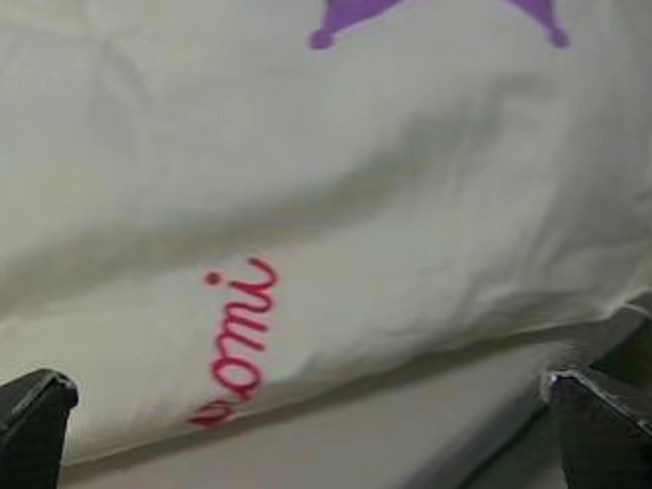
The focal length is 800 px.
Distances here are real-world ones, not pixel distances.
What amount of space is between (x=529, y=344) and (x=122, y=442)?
0.718 feet

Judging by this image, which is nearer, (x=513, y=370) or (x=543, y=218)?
(x=543, y=218)

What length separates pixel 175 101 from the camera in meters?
0.38

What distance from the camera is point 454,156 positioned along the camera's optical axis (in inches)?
14.78

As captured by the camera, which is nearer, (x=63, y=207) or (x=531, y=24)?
(x=63, y=207)

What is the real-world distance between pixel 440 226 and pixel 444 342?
0.05 m

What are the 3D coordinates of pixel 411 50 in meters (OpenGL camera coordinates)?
(0.038, 0.088, -0.378)

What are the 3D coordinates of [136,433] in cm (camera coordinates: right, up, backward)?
(-8.2, -8.1, -33.5)

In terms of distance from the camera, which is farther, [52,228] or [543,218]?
[543,218]

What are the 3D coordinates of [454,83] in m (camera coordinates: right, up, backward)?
(0.057, 0.072, -0.374)

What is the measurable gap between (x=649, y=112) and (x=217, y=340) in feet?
0.82

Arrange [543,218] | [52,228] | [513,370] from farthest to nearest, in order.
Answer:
[513,370]
[543,218]
[52,228]

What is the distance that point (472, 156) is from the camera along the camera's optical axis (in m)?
0.38

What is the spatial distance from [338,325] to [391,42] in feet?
0.44

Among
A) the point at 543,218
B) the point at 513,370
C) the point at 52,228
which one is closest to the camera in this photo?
the point at 52,228

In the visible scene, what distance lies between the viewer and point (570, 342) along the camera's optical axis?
17.30 inches

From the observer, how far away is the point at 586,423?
10.3 centimetres

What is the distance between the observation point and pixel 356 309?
35.9 cm

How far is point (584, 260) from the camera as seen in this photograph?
0.40 m

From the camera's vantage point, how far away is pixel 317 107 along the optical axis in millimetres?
371

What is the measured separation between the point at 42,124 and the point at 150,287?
0.301 feet

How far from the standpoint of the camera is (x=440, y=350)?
1.253 ft

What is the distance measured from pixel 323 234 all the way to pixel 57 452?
0.27 m
